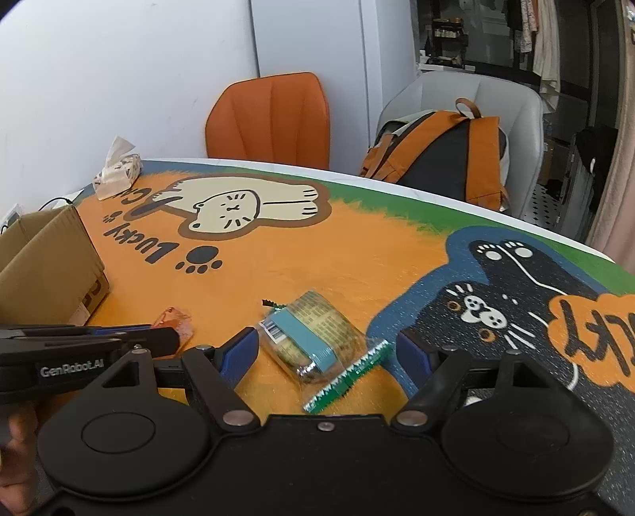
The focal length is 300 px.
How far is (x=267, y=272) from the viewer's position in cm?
25.5

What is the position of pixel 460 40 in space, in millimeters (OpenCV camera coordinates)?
(1267, -2068, 1983)

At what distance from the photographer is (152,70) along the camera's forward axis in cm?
70.5

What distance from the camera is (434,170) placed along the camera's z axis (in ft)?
1.842

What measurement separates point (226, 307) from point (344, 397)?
12.0 centimetres

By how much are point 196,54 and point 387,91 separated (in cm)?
70.7

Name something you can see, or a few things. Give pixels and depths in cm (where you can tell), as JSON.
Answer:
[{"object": "orange chair", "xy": [274, 119], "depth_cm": 98.2}, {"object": "tissue pack", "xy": [117, 171], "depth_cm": 48.3}, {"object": "teal band", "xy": [314, 337]}, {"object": "backpack", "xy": [445, 159], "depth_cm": 55.6}]

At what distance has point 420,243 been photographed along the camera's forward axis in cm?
27.3

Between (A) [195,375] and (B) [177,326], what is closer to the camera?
(A) [195,375]

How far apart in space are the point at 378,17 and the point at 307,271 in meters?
0.942

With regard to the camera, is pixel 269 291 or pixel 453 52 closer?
pixel 269 291

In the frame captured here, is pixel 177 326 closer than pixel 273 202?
Yes

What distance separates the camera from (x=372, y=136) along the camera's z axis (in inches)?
38.27

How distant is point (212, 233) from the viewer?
32.0 cm

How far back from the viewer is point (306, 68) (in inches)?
36.44

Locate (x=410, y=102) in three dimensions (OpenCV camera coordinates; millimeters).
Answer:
(232, -437, 710)

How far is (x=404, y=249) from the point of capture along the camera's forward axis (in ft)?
0.874

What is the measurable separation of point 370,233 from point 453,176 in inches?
13.91
